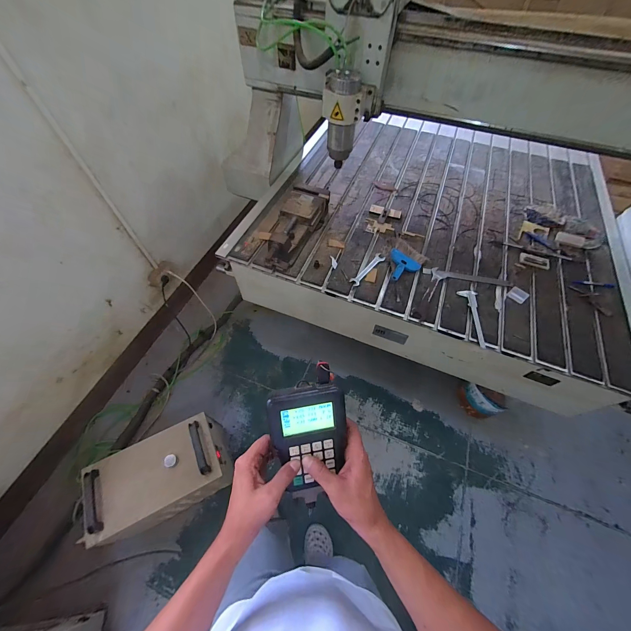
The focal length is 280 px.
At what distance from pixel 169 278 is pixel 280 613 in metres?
1.577

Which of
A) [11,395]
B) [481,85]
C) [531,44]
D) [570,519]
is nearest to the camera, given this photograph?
[531,44]

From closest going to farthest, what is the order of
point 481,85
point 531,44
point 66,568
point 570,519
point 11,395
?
point 531,44, point 481,85, point 66,568, point 11,395, point 570,519

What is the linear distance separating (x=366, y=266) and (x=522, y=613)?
60.35 inches

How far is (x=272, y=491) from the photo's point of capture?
346 millimetres

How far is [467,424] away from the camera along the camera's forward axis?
143.1cm

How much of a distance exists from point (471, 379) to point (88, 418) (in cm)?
191.3

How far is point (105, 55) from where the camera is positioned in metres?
0.953

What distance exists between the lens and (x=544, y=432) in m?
1.387

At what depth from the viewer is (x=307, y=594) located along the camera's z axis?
0.366 m

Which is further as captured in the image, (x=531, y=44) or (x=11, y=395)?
(x=11, y=395)

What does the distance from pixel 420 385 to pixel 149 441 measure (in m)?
1.305

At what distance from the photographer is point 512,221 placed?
1.191 metres

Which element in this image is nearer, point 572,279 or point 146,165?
point 572,279

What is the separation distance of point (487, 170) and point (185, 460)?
1930 millimetres

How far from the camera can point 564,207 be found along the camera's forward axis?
4.110ft

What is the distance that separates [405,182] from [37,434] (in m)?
2.041

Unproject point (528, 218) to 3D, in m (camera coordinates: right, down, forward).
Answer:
(0.919, -0.416, 1.199)

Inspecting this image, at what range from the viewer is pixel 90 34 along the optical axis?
0.884 m

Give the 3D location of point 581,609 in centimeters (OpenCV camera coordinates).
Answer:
(109.6, 121.3, 114.8)

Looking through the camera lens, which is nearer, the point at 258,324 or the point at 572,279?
the point at 572,279

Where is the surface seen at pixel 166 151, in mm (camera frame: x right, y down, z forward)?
(-731, -807, 1370)

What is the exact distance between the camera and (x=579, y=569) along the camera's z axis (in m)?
1.204
